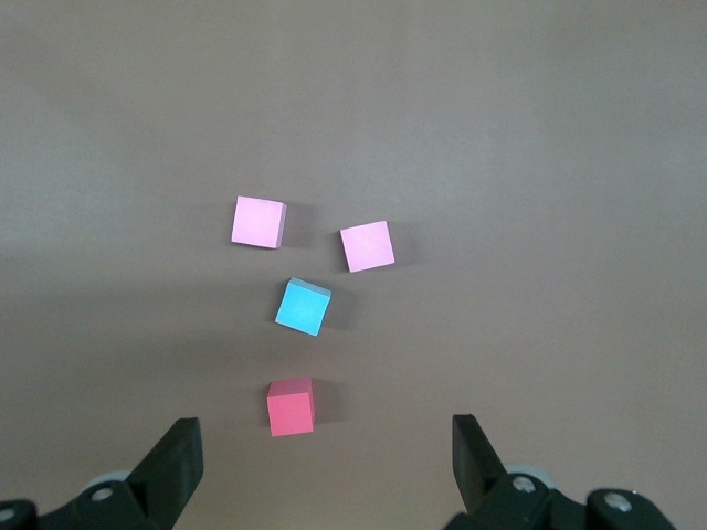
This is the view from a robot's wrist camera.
### For this image, determine the depth of point <666, 261>. Give it in inches. Answer in JSON.
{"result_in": 25.4}

### For this image, determine the depth of the red block at pixel <292, 407>. Give it in inches. Answer in JSON.
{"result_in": 23.3}

### For this image, determine the depth of the light blue block at pixel <302, 307>. Give it in inches. Answer in JSON.
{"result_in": 23.0}

### For this image, determine the depth of point <114, 388>. Give it in inches. Answer in JSON.
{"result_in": 25.5}

### For this image, determine the depth of point <127, 125>. Give it in inches. Answer in JSON.
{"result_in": 24.0}

### For this image, determine the depth of point <211, 324>. Give it in inches. Answer in JSON.
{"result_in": 25.3}

### Give me the depth of point <561, 130>. Give it in inches. Answer in JSON.
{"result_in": 24.5}

### Give the depth of point <37, 22> relative to the camera. Give it in inches. Answer in JSON.
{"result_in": 23.3}

